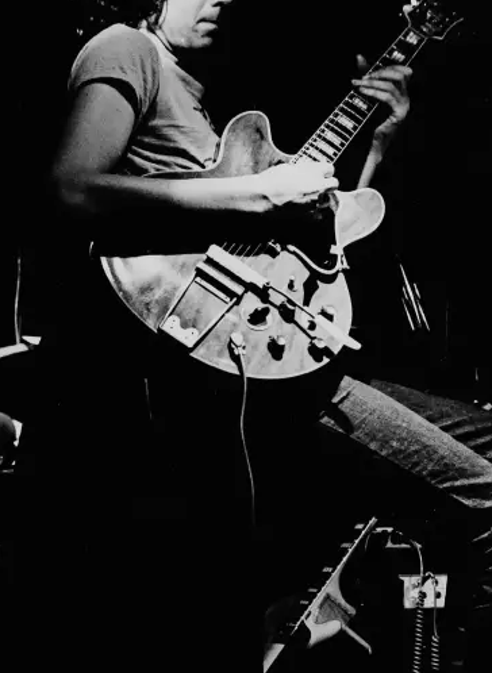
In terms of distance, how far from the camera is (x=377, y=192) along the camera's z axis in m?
3.07

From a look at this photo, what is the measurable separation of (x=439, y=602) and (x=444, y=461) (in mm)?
604

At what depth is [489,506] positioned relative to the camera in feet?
9.39

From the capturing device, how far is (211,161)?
9.65 ft

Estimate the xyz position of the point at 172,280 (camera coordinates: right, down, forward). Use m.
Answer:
(-0.21, -0.16, 2.88)

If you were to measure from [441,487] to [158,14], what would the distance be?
1635 millimetres

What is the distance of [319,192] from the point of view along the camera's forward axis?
9.73 feet

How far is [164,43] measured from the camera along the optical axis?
3006mm

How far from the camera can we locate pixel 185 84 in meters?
2.98

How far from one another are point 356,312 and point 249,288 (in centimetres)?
42

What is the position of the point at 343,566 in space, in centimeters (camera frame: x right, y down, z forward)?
(30, 70, 307)

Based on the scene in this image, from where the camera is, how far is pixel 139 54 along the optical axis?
2.85 m

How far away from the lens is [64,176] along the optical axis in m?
2.77

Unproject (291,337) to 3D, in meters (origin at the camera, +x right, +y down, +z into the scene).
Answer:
(0.13, 0.00, 2.95)

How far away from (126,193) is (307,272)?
0.59 m

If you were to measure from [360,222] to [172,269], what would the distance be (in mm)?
606

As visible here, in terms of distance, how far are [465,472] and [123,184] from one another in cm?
126

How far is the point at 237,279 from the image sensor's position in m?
2.93
